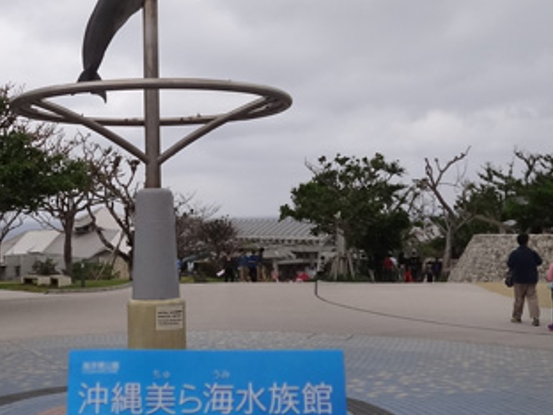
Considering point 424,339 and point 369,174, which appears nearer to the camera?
point 424,339

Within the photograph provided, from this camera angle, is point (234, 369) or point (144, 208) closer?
point (234, 369)

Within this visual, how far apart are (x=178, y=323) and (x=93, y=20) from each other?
2.70 m

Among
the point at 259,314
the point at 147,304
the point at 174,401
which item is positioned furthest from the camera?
the point at 259,314

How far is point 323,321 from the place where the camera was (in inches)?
625

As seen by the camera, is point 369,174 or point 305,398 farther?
point 369,174

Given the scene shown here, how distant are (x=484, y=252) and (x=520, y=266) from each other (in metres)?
12.5

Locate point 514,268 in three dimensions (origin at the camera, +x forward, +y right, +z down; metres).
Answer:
(14.68, 4.29, 1.08)

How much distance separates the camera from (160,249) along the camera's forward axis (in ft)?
20.0

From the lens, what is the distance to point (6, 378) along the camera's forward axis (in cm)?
956

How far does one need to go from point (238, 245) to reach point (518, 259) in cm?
3335

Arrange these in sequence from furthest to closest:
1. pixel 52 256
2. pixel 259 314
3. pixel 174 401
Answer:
1. pixel 52 256
2. pixel 259 314
3. pixel 174 401

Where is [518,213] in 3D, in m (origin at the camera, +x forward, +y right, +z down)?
(35.90, 10.69, 0.20)

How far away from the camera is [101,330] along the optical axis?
1446 centimetres

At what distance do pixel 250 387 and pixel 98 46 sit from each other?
408 cm

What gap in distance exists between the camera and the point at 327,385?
3.33 metres

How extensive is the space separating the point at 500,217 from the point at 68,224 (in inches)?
844

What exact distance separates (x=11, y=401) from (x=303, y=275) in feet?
104

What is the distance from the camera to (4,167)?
17263mm

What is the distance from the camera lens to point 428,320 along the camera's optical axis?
16.0 meters

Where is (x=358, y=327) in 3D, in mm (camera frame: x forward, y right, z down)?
(14935, 1515, 2247)

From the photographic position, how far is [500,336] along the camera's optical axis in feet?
44.8

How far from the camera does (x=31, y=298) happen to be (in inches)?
913
